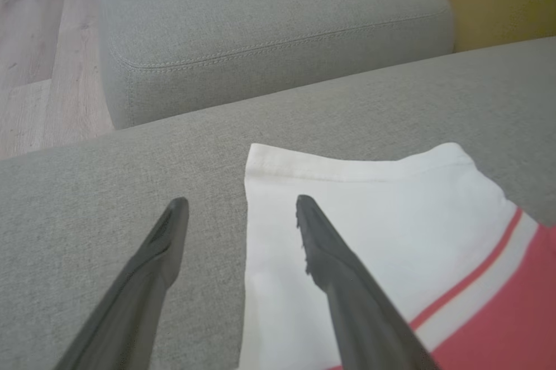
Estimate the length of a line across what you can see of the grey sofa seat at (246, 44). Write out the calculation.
Physical size ≈ 53.6 cm
Edges: (101, 48), (453, 40)
Size in the image = √((453 - 101)² + (48 - 40)²) = 352 px
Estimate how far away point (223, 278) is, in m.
0.136
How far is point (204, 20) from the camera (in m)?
0.344
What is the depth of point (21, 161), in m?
0.207
